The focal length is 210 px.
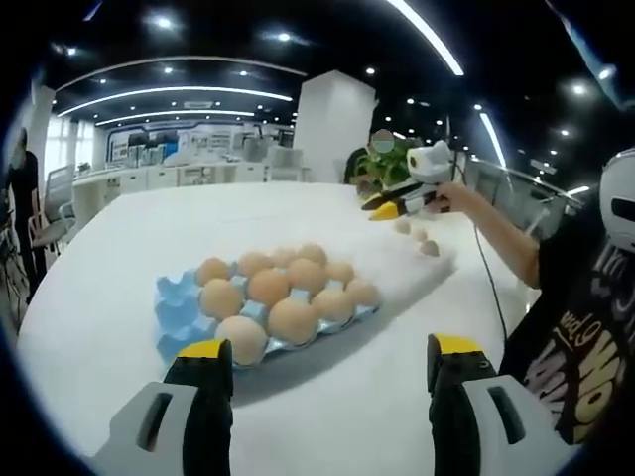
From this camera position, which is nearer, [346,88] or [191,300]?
[191,300]

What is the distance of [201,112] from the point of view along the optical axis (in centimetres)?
374.9

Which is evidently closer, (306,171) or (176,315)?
(176,315)

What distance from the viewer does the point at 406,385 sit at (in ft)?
0.49

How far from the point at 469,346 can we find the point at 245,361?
145mm

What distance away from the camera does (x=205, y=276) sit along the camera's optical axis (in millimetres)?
192

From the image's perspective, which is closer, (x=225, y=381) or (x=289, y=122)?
(x=225, y=381)

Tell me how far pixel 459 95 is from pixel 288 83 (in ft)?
11.59

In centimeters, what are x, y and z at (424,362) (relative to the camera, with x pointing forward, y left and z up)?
(17.6, -10.3, -12.5)

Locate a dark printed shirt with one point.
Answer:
(575, 337)

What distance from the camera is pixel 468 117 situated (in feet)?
9.85

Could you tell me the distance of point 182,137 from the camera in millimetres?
3817

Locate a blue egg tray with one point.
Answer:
[177, 297]

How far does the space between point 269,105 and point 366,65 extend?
8.364ft

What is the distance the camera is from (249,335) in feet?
0.44

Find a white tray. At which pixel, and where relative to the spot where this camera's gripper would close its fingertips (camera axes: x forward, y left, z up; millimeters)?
[437,266], offset (237, -215, 4)

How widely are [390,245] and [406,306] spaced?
0.16m

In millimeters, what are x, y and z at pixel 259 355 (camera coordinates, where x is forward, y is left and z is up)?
(135, 49, -84)

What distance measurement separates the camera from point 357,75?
3020 millimetres

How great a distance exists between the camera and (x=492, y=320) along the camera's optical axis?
9.27 inches
